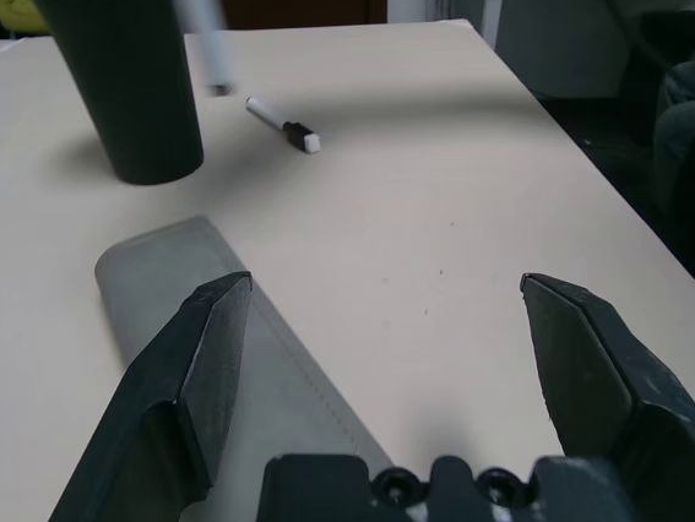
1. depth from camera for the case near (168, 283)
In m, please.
0.199 metres
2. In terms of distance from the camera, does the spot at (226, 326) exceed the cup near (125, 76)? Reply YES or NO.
NO
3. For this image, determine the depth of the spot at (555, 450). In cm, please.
16.0 centimetres
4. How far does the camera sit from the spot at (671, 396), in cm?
7.6 centimetres
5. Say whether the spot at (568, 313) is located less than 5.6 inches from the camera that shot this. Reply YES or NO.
YES
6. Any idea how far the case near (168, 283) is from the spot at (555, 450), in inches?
6.2 inches
